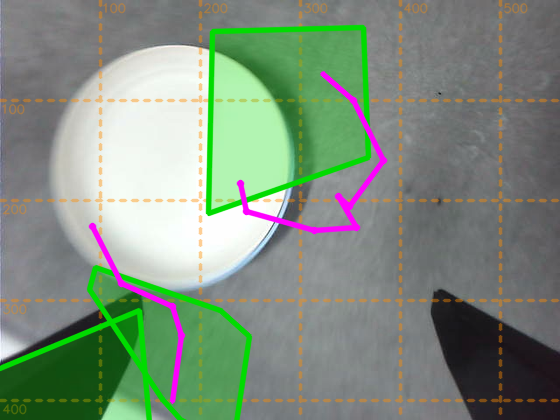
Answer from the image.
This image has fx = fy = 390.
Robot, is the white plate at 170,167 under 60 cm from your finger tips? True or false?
True.

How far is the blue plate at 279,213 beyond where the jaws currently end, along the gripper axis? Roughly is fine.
About 18 cm.

